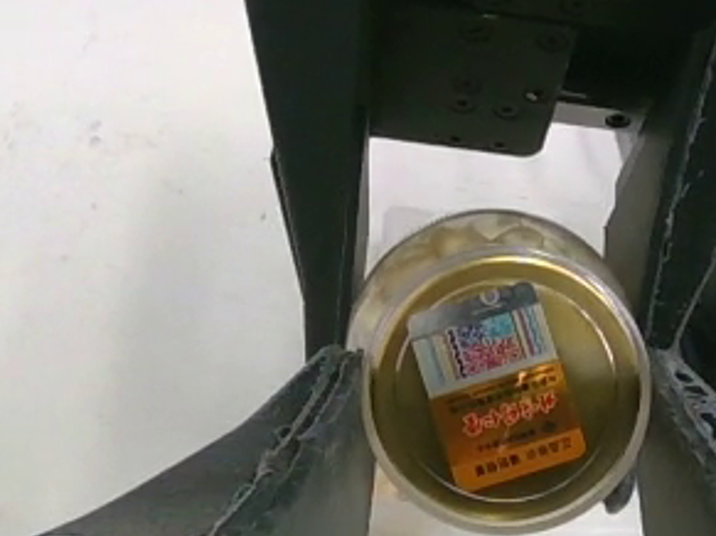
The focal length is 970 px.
Q: Give the depth of the surface at (581, 109) relative to the camera. A rough figure will do. Answer in a sentence.
A: The surface at (581, 109) lies at roughly 21 cm from the camera.
Q: What's the depth of the surface at (589, 178) in this frame? A rough figure will do. Answer in a sentence.
A: The distance between the camera and the surface at (589, 178) comes out to 49 cm.
Q: Depth of the surface at (449, 126) from the viewer? A rough figure will do. Answer in a sentence.
A: The surface at (449, 126) has a depth from the camera of 21 cm.
